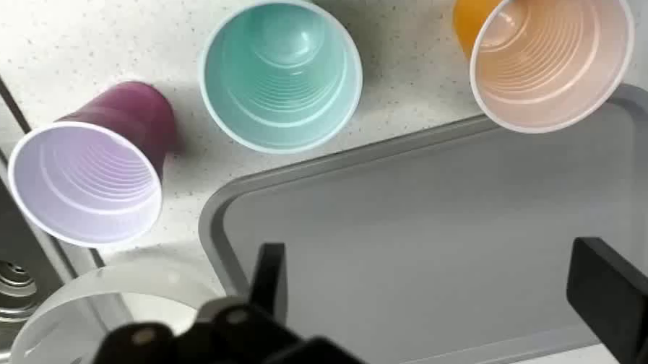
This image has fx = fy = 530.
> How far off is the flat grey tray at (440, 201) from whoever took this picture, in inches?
About 19.1 in
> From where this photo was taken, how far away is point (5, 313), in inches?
About 28.0 in
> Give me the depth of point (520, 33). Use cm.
About 40.9 cm
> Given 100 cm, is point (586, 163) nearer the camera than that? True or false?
True
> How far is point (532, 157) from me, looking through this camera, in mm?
About 466 mm
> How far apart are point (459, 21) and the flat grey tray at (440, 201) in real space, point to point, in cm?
About 17.0 cm
